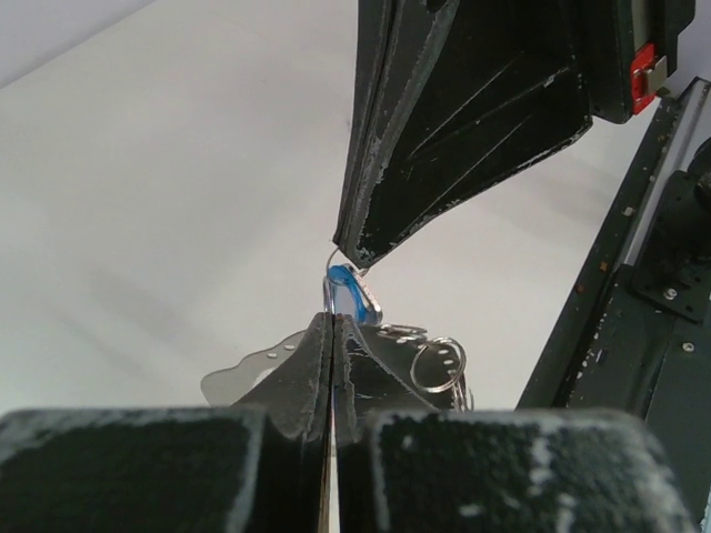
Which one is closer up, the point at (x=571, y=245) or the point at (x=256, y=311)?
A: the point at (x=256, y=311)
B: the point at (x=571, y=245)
A: the point at (x=256, y=311)

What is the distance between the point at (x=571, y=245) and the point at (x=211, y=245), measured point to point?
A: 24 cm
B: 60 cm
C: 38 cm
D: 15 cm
C: 38 cm

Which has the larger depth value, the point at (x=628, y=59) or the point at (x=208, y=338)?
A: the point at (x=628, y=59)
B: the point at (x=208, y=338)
B: the point at (x=208, y=338)

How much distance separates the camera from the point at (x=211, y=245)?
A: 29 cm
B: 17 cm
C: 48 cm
C: 48 cm

